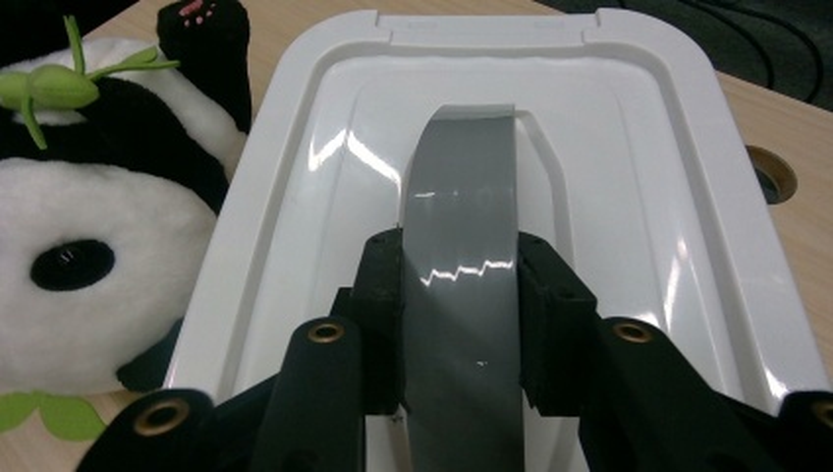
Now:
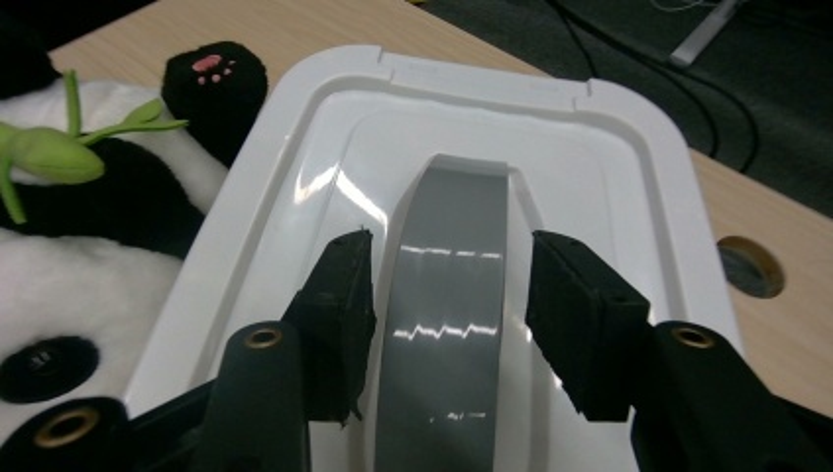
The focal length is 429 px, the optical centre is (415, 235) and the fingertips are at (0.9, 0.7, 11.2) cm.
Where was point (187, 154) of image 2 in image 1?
[183, 94]
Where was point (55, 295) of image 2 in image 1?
[74, 204]
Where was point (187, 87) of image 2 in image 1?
[175, 30]
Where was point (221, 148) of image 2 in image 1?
[213, 89]
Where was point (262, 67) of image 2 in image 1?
[242, 10]
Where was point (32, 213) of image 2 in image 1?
[52, 144]
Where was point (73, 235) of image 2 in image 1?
[90, 162]
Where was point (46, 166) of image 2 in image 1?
[48, 89]
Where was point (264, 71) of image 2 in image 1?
[245, 13]
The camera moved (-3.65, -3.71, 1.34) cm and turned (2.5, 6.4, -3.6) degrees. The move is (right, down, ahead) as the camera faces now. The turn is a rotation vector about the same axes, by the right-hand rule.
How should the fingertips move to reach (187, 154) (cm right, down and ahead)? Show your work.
Match in image 1: (183, 94)
Lens distortion: small
With the camera's turn undone = (183, 94) rotated by (-2.5, -6.4, 3.6) degrees = (130, 89)
Parallax in y = 89 - 154 = -65 px
Pixels from centre = 89 - 235 = -146 px
Depth = (focal length * move down - pixels from centre * move ahead) / parallax = (429 * (-3.71) - (-146) * 1.34) / (-65) = (-1591.59 - (-195.64)) / (-65) = -1395.95 / (-65) = 21.5 cm
Right of the camera = (x - centre x) * depth / focal length = (187 - 415) * 21.5 / 429 = -11.4 cm
Down from the camera = (y - centre y) * depth / focal length = (154 - 235) * 21.5 / 429 = -4.1 cm
Offset = (right, down, depth) - fingertips = (-11.4, -4.1, 21.5) - (0.9, 0.7, 11.2) = (-12.3, -4.8, 10.3) cm
Between the fingers? no
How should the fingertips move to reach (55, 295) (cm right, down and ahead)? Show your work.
Match in image 1: (74, 204)
Lens distortion: small
With the camera's turn undone = (74, 204) rotated by (-2.5, -6.4, 3.6) degrees = (-8, 195)
Parallax in y = 195 - 295 = -100 px
Pixels from centre = 195 - 235 = -40 px
Depth = (focal length * move down - pixels from centre * move ahead) / parallax = (429 * (-3.71) - (-40) * 1.34) / (-100) = (-1591.59 - (-53.6)) / (-100) = -1537.99 / (-100) = 15.4 cm
Right of the camera: about -13.1 cm
Down from the camera: about 2.2 cm
Offset = (right, down, depth) - fingertips = (-13.1, 2.2, 15.4) - (0.9, 0.7, 11.2) = (-14.0, 1.5, 4.2) cm
Between the fingers? no
